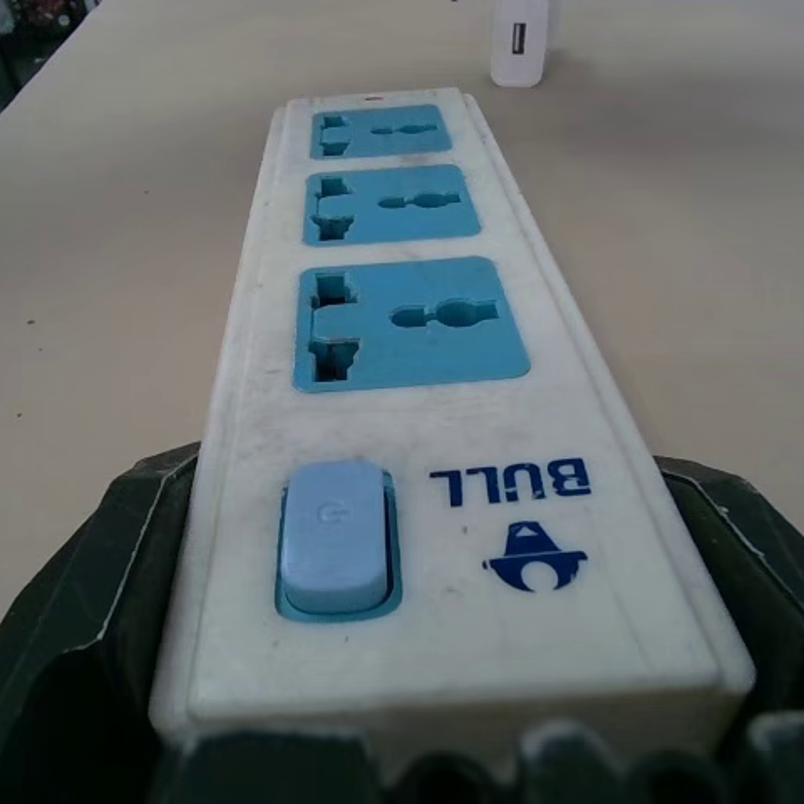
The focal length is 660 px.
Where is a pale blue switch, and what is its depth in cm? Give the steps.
Pixel: (334, 535)
Opposite edges: (282, 536), (387, 536)
Size in pixels = 387 - 282 = 105 px
True size ≈ 1.1 cm
Depth = focal length · true size / size in pixels = 660 · 1.1 / 105 = 6.9 cm
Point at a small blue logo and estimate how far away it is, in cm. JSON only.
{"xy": [528, 545], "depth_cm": 6.9}
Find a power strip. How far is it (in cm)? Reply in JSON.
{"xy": [439, 556], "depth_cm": 6.8}
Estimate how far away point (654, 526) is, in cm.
6.9
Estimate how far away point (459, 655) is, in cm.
6.1
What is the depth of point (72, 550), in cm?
6.7
